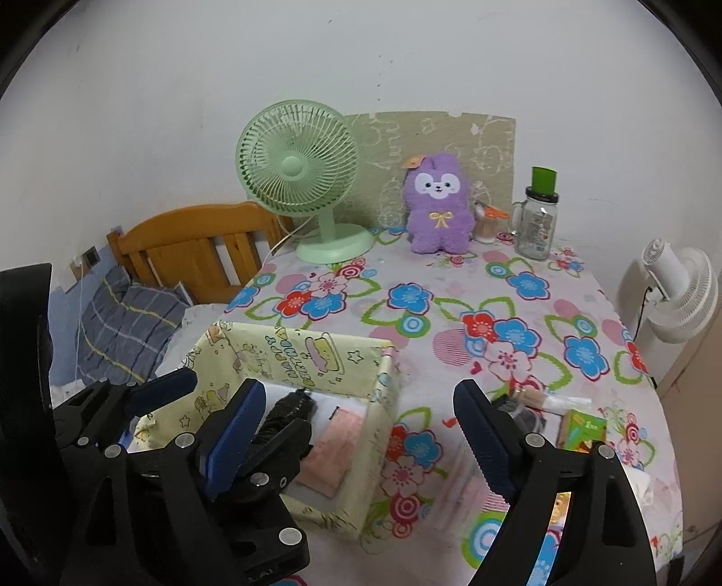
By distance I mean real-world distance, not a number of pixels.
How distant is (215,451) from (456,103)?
0.67 meters

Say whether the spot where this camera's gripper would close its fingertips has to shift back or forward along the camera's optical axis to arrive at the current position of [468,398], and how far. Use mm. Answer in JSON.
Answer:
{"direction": "back", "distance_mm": 29}

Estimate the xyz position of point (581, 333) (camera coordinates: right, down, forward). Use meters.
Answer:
(0.335, 0.038, 0.318)

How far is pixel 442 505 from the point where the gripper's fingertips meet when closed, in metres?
0.17

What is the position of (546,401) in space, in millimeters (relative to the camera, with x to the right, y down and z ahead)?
(198, 98, 232)

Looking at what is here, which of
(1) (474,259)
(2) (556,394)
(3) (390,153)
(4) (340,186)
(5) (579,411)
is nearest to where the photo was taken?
(5) (579,411)

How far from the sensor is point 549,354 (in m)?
0.30

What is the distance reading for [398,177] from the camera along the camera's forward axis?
59.2 cm

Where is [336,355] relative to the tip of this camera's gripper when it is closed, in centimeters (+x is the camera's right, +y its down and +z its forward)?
(-2.1, 0.6, 11.9)

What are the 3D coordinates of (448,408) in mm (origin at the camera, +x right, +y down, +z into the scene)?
(97, 107, 274)

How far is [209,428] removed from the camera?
77mm

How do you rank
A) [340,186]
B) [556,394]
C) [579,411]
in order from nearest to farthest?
1. [579,411]
2. [556,394]
3. [340,186]

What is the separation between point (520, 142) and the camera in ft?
1.51

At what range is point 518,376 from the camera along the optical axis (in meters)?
0.29

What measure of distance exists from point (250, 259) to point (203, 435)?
0.79m

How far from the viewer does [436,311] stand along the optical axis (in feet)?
1.31

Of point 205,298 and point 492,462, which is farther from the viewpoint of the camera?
point 205,298

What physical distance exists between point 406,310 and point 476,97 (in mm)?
491

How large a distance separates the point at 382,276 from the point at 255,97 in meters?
0.55

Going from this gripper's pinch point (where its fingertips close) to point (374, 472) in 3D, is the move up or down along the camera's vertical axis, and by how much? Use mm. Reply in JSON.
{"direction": "down", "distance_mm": 88}

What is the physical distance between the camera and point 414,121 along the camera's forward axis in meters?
0.50

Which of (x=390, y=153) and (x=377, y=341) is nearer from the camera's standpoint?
(x=377, y=341)

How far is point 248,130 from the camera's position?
0.37 meters

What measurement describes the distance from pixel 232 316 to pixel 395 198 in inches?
17.71

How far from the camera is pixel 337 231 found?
62.5cm

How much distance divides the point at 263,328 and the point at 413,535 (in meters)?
0.24

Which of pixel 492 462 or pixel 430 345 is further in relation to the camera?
pixel 430 345
